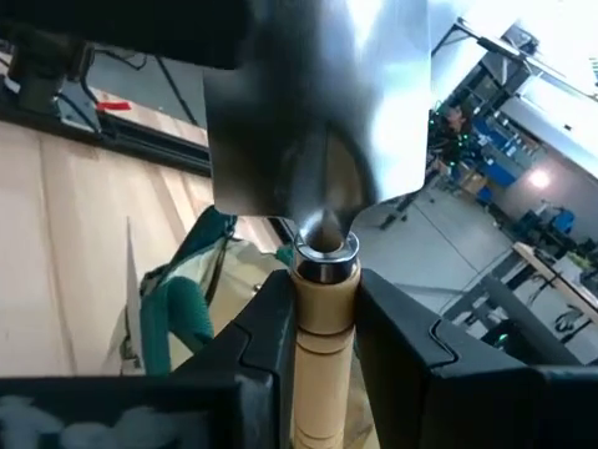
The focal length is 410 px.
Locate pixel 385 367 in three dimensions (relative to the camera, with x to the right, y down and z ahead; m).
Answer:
(0.016, 0.027, 0.078)

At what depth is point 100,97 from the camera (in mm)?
552

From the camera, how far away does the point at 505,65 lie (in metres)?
4.552

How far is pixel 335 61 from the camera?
7.2cm

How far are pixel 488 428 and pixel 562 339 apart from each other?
10.746 feet

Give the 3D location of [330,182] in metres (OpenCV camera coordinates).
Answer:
(0.006, -0.008, 0.082)

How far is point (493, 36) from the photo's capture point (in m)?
4.538

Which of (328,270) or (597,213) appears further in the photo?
(597,213)

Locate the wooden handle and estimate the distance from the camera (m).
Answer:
(325, 327), 0.093 m

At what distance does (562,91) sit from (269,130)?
19.099ft

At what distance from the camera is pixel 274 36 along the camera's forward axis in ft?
0.232

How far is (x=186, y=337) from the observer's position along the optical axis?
20.5 centimetres

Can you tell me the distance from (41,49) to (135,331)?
1.322 feet

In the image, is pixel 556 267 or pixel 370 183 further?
pixel 556 267

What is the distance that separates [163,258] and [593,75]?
5.600 metres

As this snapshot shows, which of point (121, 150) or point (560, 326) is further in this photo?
point (560, 326)

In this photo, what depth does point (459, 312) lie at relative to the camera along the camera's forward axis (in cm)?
311.6

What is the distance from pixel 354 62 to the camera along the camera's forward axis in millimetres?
73
